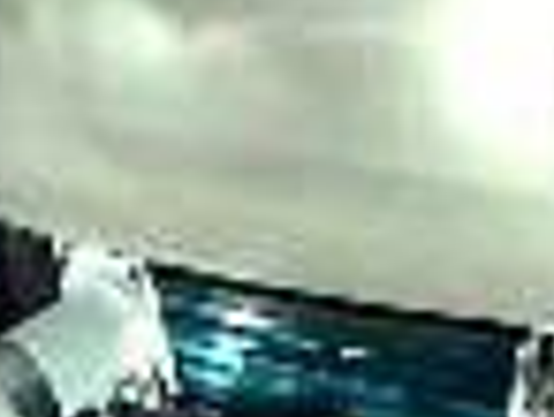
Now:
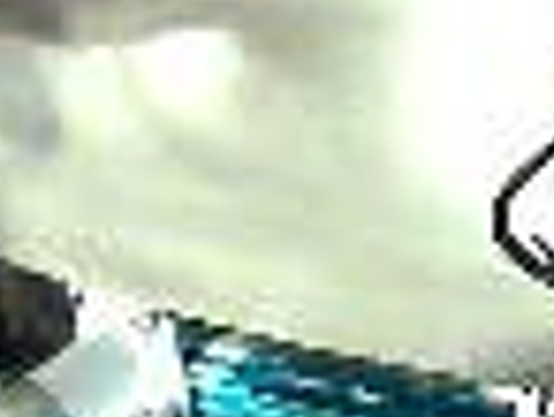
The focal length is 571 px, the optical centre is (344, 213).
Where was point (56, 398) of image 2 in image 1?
[33, 357]
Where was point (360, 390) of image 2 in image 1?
[346, 345]
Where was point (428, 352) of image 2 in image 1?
[407, 285]
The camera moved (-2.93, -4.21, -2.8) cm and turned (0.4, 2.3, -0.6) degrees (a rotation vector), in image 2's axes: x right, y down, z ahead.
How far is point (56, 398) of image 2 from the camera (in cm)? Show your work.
In image 1: (33, 357)
Lens distortion: too large to triangulate
Depth ≈ 44.9 cm
